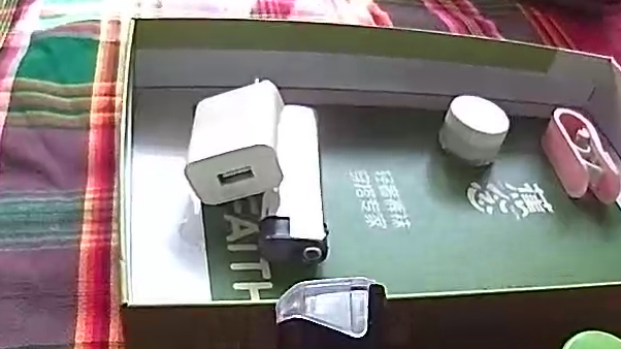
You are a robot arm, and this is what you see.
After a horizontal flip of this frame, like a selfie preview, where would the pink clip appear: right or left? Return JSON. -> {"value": "left"}
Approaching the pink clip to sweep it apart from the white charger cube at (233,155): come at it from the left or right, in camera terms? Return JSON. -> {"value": "left"}
